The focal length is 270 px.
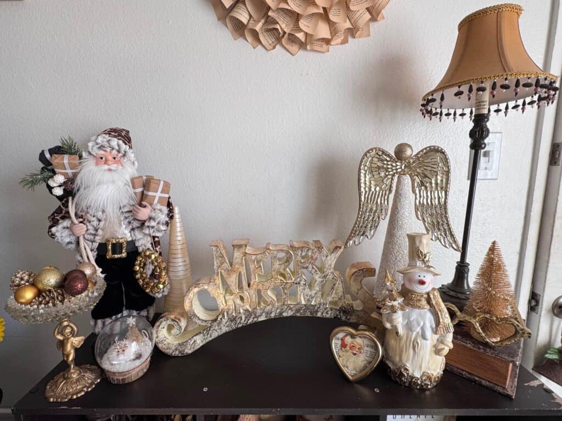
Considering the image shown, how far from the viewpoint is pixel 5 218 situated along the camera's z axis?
0.87 meters

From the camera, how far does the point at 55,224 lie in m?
0.66

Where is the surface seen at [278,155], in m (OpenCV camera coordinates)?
(-0.01, -0.17, 0.85)

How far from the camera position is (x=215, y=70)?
0.81 m

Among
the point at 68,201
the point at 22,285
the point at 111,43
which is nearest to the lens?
the point at 22,285

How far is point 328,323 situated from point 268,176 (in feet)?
1.60

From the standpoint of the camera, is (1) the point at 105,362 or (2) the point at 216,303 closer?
(1) the point at 105,362

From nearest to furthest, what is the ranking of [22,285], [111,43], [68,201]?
[22,285] → [68,201] → [111,43]

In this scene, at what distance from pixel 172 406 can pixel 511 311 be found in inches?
28.4

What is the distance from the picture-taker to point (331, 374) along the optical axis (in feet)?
2.01

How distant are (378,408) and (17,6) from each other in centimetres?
139

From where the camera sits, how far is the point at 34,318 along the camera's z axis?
1.74 feet

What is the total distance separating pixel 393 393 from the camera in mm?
560

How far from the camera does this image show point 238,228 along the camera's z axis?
2.90 ft

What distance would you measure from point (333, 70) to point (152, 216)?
0.66 metres

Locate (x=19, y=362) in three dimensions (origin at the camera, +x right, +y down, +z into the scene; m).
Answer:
(-0.91, 0.53, 0.95)

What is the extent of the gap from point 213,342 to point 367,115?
31.2 inches

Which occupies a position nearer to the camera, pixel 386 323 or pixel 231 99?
pixel 386 323

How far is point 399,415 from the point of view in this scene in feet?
1.89

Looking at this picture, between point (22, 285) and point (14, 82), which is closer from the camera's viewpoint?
point (22, 285)

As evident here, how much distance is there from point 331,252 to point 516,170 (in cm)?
66

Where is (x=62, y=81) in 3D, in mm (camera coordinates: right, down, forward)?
(-654, -386, 811)

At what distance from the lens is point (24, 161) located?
0.84m
